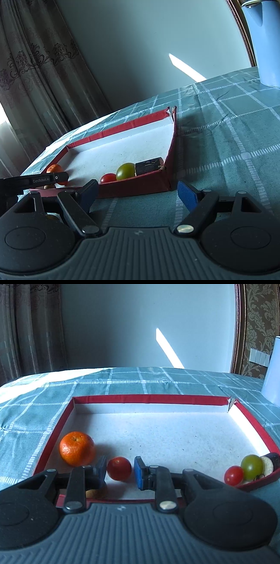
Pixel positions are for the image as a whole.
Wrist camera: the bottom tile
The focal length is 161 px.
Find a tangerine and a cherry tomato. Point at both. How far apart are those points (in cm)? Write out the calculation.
Tangerine: at (76, 448), depth ≈ 17.2 cm
Cherry tomato: at (118, 468), depth ≈ 14.4 cm
Difference in the image plane ≈ 4.9 cm
Depth difference = 17.2 - 14.4 = 2.8 cm
Distance = √(difference in the image plane² + depth difference²) = √(4.9² + 2.8²) = 5.6 cm
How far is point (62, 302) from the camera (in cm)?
92.6
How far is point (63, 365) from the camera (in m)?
1.180
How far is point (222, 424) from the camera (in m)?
0.256
